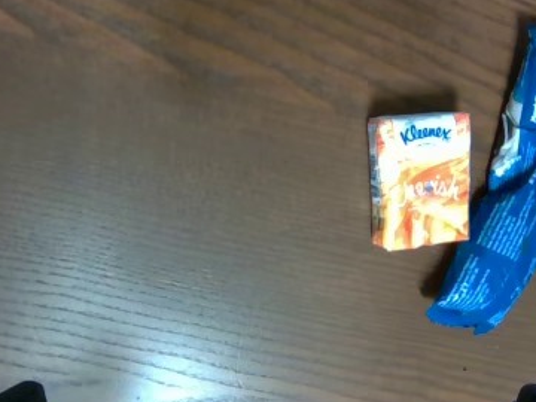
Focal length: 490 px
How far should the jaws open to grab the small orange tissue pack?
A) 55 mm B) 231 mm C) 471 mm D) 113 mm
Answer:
A
